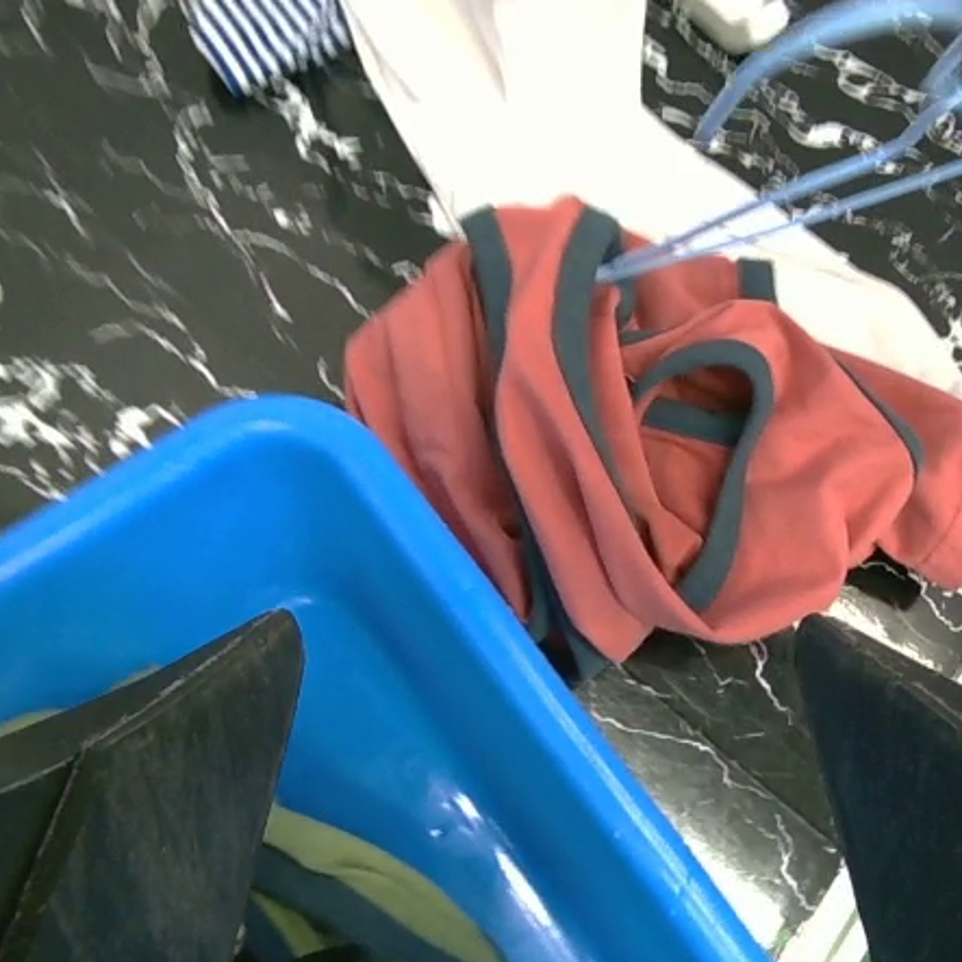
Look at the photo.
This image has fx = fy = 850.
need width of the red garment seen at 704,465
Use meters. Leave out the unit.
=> 0.231
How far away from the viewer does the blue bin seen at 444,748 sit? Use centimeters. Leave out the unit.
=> 36.8
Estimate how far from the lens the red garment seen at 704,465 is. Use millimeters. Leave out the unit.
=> 366
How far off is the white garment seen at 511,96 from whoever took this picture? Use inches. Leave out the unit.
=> 17.3
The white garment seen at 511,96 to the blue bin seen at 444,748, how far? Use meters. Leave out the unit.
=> 0.329
